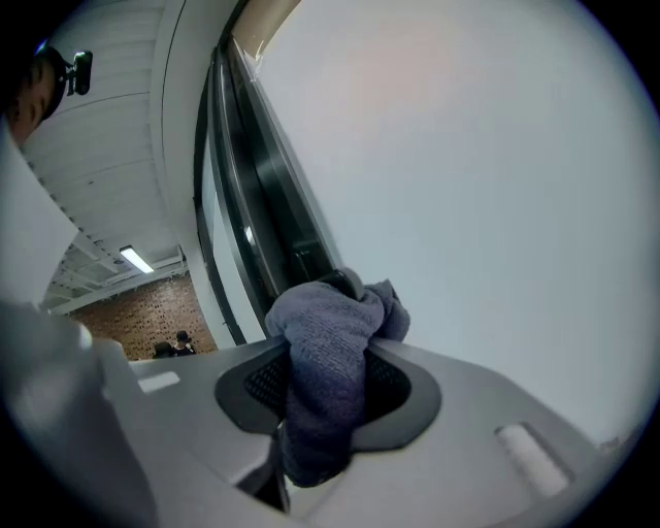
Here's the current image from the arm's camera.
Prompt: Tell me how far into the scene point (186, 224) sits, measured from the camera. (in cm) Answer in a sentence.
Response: The range from the camera to point (186, 224) is 176.4 centimeters.

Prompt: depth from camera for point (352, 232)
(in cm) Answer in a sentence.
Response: Seen from the camera, point (352, 232) lies at a depth of 14.8 centimeters.

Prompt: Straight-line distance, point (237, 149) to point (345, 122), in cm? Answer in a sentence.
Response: A straight line from point (237, 149) to point (345, 122) would be 20.8 centimeters long.

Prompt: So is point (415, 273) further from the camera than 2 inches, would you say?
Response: Yes.

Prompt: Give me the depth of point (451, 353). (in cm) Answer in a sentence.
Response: The camera sees point (451, 353) at a depth of 10.3 centimeters.

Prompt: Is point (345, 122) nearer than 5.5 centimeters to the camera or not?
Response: No.

